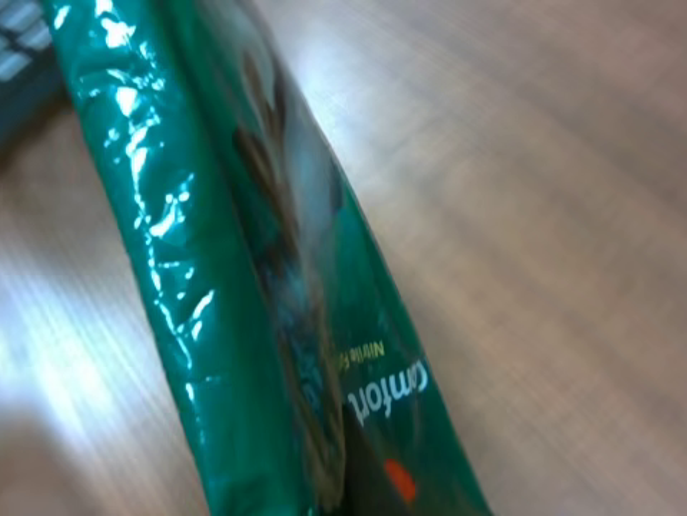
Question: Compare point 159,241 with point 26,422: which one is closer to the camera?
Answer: point 159,241

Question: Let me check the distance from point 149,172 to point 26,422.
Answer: 36.0 cm

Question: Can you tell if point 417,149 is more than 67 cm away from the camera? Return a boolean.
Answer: false

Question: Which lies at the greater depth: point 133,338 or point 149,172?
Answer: point 133,338

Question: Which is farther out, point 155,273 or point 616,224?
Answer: point 616,224

